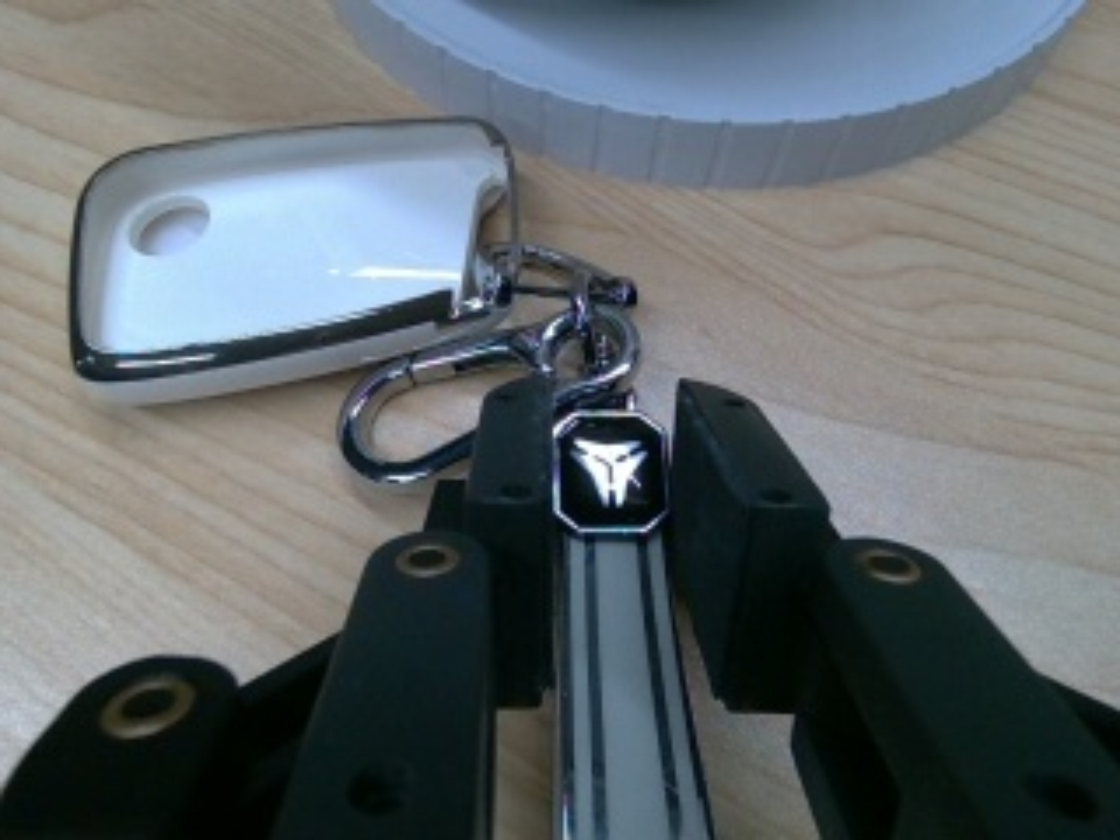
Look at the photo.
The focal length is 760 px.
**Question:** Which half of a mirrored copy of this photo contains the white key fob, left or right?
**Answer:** right

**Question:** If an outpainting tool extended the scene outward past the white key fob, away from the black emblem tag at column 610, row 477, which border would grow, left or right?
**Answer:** left

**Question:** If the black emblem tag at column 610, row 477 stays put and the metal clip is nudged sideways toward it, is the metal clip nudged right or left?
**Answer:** right

